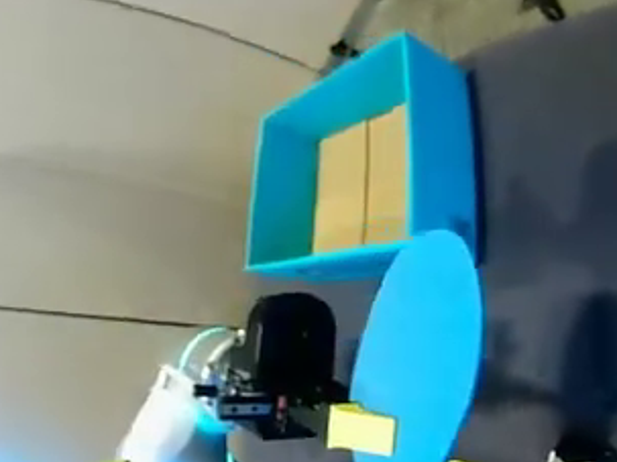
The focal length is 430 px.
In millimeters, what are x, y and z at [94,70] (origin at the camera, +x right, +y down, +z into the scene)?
(-928, -763, 1662)

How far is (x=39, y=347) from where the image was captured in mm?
1502

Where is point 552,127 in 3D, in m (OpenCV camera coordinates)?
(0.308, -0.146, 0.475)

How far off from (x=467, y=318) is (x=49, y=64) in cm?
197.7

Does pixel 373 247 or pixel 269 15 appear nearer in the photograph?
pixel 373 247

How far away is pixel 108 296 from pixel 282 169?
1256 mm

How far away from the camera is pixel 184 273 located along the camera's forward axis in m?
1.909

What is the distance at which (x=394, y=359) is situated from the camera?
23.2cm

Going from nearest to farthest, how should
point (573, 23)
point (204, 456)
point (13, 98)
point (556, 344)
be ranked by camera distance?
point (204, 456) < point (556, 344) < point (573, 23) < point (13, 98)

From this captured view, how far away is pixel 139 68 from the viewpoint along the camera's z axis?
1771mm

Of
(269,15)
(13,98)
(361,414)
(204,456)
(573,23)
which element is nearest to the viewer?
(361,414)

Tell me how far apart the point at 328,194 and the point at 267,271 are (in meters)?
0.201

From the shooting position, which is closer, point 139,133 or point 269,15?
point 139,133

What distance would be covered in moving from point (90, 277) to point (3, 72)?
103.2cm

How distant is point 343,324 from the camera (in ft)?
2.368

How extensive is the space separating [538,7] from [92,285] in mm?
2119

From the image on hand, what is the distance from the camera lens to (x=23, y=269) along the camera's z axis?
4.891 ft

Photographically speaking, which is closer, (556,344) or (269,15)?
(556,344)

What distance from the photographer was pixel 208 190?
2.053 metres

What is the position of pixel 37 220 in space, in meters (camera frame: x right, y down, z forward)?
(-1.132, -0.091, 1.556)

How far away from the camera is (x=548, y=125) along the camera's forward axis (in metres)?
0.480

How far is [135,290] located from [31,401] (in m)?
0.702

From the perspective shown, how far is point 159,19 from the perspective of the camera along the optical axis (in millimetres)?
1768
